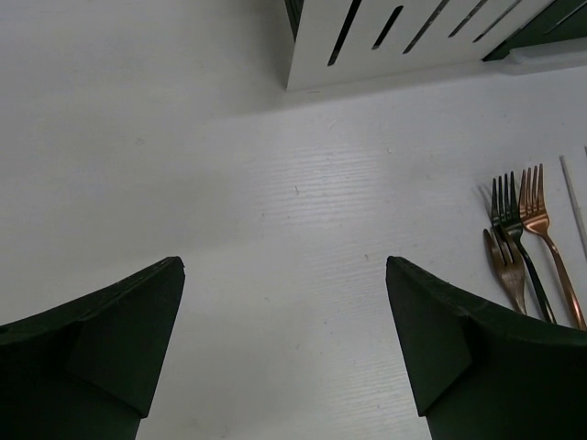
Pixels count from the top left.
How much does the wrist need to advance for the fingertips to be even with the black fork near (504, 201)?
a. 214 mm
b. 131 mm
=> b.
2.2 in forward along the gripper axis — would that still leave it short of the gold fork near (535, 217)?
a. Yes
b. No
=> a.
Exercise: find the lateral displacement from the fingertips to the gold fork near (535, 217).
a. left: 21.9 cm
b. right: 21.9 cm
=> b.
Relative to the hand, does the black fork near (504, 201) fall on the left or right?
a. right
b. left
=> a.
